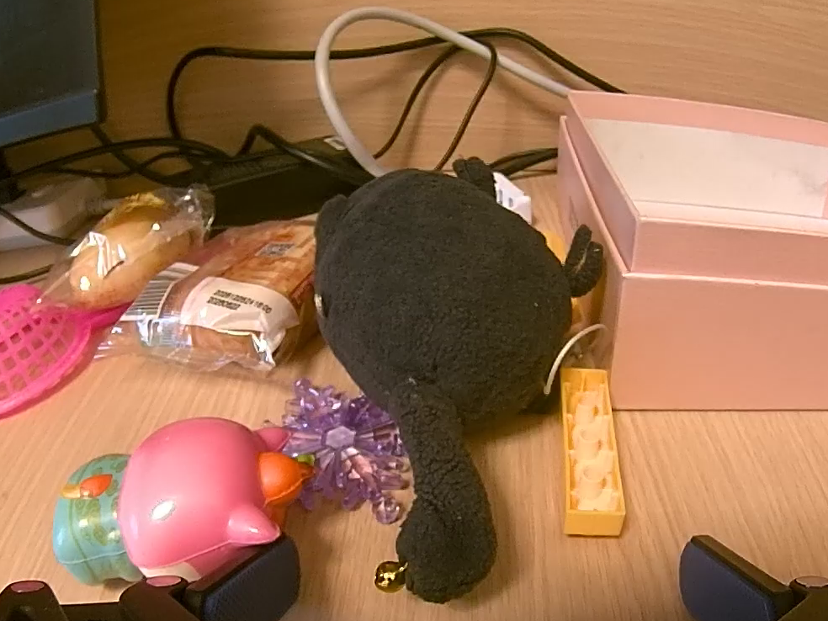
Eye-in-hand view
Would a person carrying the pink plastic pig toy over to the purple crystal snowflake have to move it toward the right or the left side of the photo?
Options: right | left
right
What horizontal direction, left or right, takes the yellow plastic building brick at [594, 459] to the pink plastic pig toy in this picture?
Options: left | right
left
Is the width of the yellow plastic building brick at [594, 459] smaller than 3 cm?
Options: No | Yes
Yes
